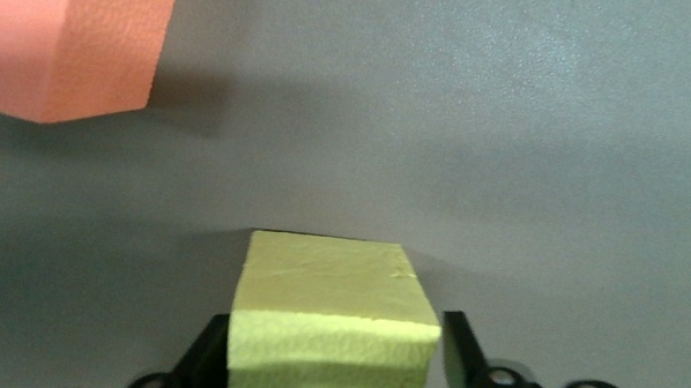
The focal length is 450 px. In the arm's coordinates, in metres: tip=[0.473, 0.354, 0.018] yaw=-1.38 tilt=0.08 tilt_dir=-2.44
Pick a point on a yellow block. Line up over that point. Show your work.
Yellow block: at (333, 330)
Spot straight below the gripper: (340, 327)
Gap right in the picture ≈ 0.000 m
Gap up in the picture ≈ 0.025 m
Picture right, in the arm's axes = (cos(yaw), sin(yaw)) = (cos(-1.38), sin(-1.38)) = (0.190, -0.982)
Picture up, in the arm's axes = (-sin(yaw), cos(yaw)) = (0.982, 0.190)
Move = gap right · picture right + gap up · picture up = 0.000 · (0.190, -0.982) + 0.025 · (0.982, 0.190) = (0.025, 0.005) m
New position = tip + move = (0.473, 0.354) + (0.025, 0.005) = (0.498, 0.359) m
Length of the move = √(0.025² + 0.005²) = 0.025 m
Lined up already (within 0.02 m)? 0.025 ≥ 0.02, so no
